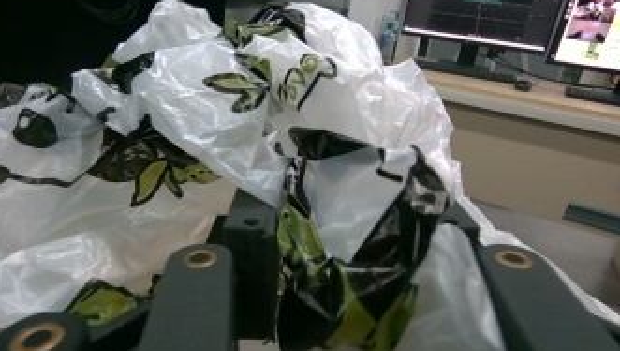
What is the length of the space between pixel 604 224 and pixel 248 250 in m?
1.674

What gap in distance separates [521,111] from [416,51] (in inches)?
36.25

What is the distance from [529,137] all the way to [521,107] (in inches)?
4.39

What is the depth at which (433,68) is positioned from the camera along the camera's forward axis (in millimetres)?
1701

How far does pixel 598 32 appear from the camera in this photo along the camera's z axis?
4.990 feet

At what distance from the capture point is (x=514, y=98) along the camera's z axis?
1.415 meters

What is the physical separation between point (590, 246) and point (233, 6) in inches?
78.06

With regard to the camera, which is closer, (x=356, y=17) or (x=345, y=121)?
(x=345, y=121)

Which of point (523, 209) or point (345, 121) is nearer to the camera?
point (345, 121)

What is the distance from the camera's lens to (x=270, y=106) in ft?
0.345

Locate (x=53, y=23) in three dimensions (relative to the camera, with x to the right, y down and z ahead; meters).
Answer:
(-0.837, -0.495, 1.283)

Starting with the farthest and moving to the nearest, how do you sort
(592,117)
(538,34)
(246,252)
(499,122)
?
1. (538,34)
2. (499,122)
3. (592,117)
4. (246,252)

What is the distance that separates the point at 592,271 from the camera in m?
1.778

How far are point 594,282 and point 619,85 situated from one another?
2.614 feet

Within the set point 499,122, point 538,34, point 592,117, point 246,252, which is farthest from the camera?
point 538,34

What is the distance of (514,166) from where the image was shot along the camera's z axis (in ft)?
4.822

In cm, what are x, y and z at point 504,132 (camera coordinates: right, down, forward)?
(68.4, -15.2, 144.4)

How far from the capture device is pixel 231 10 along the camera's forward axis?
1.753 meters

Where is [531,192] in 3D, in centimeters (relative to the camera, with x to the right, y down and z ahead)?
(79.1, 6.0, 147.7)

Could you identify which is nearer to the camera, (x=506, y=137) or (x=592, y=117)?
(x=592, y=117)

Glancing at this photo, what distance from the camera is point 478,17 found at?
1.702 metres

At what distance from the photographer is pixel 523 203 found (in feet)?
4.939

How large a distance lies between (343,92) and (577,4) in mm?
1845
